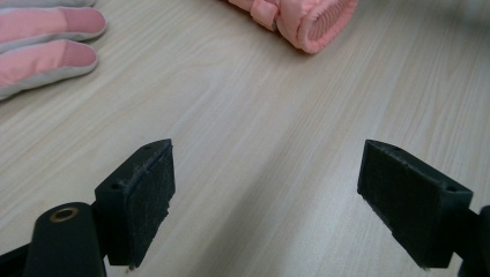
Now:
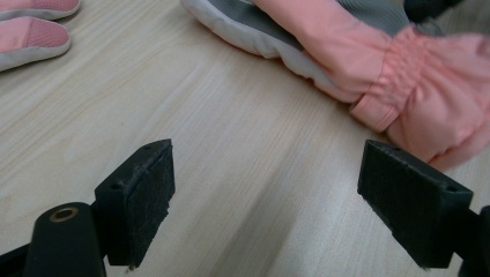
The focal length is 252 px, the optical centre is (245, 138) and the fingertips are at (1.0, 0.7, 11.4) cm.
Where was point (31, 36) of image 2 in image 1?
[65, 57]
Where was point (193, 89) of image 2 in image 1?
[207, 107]
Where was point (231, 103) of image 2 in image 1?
[241, 121]
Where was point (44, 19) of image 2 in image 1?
[75, 41]
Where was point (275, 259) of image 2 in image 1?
[278, 265]
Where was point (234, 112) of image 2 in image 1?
[243, 129]
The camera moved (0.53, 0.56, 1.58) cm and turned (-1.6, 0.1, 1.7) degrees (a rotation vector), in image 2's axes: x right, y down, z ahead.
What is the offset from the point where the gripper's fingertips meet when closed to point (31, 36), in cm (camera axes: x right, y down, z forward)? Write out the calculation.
Same point in image 1: (65, 57)
Lens distortion: small
Without the rotation = (65, 57) rotated by (1.6, -0.1, -1.7) degrees = (60, 55)
Shift in x = 60 - 31 = 29 px
Pixels from centre = 60 - 245 = -185 px
Depth = (focal length * move right - pixels from centre * move ahead) / shift = (252 * 0.53 - (-185) * 1.58) / 29 = (133.56 - (-292.3)) / 29 = 425.86 / 29 = 14.7 cm
Right of the camera = (x - centre x) * depth / focal length = (31 - 245) * 14.7 / 252 = -12.5 cm
Down from the camera = (y - centre y) * depth / focal length = (36 - 138) * 14.7 / 252 = -5.9 cm
Offset = (right, down, depth) - fingertips = (-12.5, -5.9, 14.7) - (1.0, 0.7, 11.4) = (-13.5, -6.6, 3.3) cm
Would the fingertips close on that exact spot? no
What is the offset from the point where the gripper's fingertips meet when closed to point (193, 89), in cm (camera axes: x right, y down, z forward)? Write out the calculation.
Same point in image 1: (207, 107)
Lens distortion: small
Without the rotation = (207, 107) rotated by (1.6, -0.1, -1.7) degrees = (205, 101)
Shift in x = 205 - 193 = 12 px
Pixels from centre = 205 - 245 = -40 px
Depth = (focal length * move right - pixels from centre * move ahead) / shift = (252 * 0.53 - (-40) * 1.58) / 12 = (133.56 - (-63.2)) / 12 = 196.76 / 12 = 16.4 cm
Right of the camera = (x - centre x) * depth / focal length = (193 - 245) * 16.4 / 252 = -3.4 cm
Down from the camera = (y - centre y) * depth / focal length = (89 - 138) * 16.4 / 252 = -3.2 cm
Offset = (right, down, depth) - fingertips = (-3.4, -3.2, 16.4) - (1.0, 0.7, 11.4) = (-4.4, -3.9, 5.0) cm
Would the fingertips close on that exact spot? no
